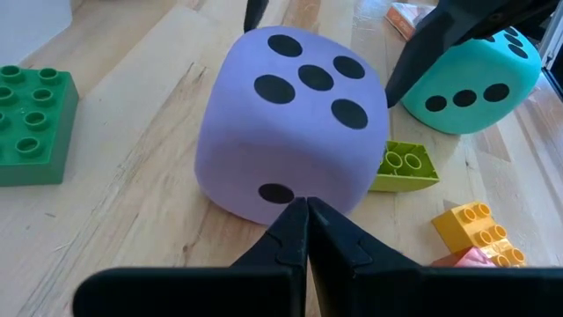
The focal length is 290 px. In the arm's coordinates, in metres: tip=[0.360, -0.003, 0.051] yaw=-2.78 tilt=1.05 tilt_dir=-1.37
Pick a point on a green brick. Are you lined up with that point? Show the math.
Green brick: at (38, 92)
Where the gripper would land if lowered straight down: (272, 263)
Error right in the image ≈ -0.135 m
Error up in the image ≈ 0.066 m
Image right, in the arm's axes = (cos(yaw), sin(yaw)) = (cos(-2.78), sin(-2.78)) = (-0.935, -0.354)
Image up, in the arm's axes = (-sin(yaw), cos(yaw)) = (0.354, -0.935)
Move = error right · image right + error up · image up = -0.135 · (-0.935, -0.354) + 0.066 · (0.354, -0.935) = (0.150, -0.014) m
Goal = tip + move = (0.360, -0.003) + (0.150, -0.014) = (0.510, -0.017) m
Length of the move = √(0.150² + (-0.014)²) = 0.151 m
Lined up (within 0.02 m)? 0.151 ≥ 0.02, so no
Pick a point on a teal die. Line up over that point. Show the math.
Teal die: at (478, 83)
Where the gripper would land if lowered straight down: (272, 263)
Error right in the image ≈ 0.148 m
Error up in the image ≈ 0.133 m
Image right, in the arm's axes = (cos(yaw), sin(yaw)) = (cos(-2.78), sin(-2.78)) = (-0.935, -0.354)
Image up, in the arm's axes = (-sin(yaw), cos(yaw)) = (0.354, -0.935)
Move = error right · image right + error up · image up = 0.148 · (-0.935, -0.354) + 0.133 · (0.354, -0.935) = (-0.091, -0.177) m
Goal = tip + move = (0.360, -0.003) + (-0.091, -0.177) = (0.269, -0.180) m
Length of the move = √((-0.091)² + (-0.177)²) = 0.199 m
Lined up to begin with (within 0.02 m)? 0.199 ≥ 0.02, so no
